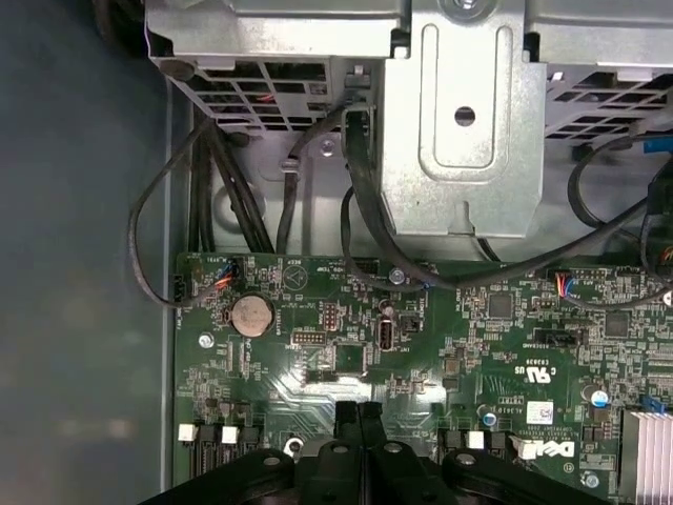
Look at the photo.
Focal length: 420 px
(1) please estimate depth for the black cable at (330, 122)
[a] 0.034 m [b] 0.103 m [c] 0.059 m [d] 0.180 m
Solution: [d] 0.180 m
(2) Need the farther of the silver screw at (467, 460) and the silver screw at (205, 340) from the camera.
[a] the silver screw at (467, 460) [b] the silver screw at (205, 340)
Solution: [b] the silver screw at (205, 340)
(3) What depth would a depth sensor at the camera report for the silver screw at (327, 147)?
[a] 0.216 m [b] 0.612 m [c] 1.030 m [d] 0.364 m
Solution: [a] 0.216 m
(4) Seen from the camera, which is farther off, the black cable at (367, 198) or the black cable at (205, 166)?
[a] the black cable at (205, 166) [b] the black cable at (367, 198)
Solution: [a] the black cable at (205, 166)
